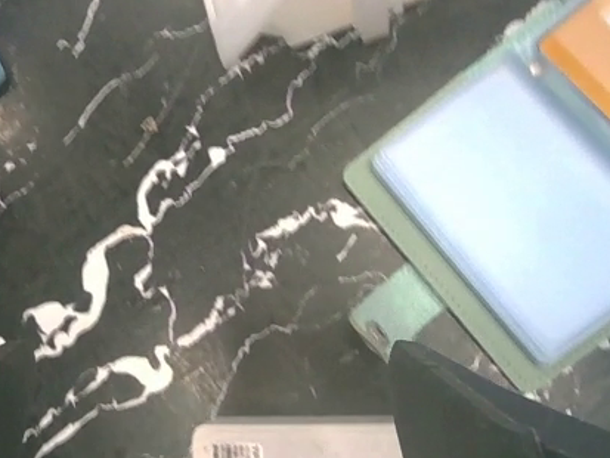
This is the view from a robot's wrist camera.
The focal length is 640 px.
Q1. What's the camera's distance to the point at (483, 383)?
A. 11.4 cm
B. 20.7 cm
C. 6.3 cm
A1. A

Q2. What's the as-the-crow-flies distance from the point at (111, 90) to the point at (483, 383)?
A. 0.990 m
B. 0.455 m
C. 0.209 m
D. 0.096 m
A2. C

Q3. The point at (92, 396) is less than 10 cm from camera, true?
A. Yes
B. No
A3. B

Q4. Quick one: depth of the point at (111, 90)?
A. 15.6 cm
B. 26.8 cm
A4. B

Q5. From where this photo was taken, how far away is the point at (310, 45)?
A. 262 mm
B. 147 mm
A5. A

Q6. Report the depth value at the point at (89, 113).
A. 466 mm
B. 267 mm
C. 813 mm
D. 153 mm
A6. B

